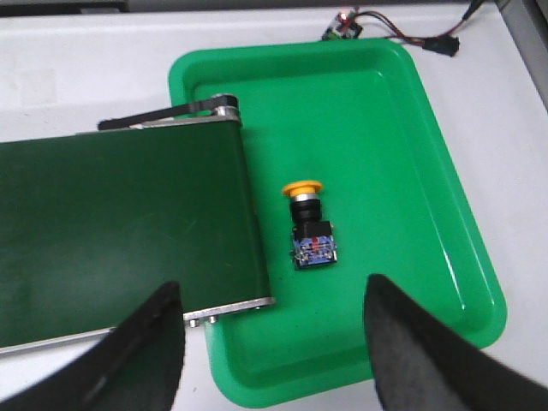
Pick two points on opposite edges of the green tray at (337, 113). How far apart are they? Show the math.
Actual span ≈ 31.8 cm
Opposite edges: (315, 43), (364, 379)
Span in pixels = √((364 − 315)² + (379 − 43)²) = 340 px
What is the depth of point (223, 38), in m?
0.46
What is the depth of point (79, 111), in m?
0.40
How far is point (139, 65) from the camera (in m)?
0.43
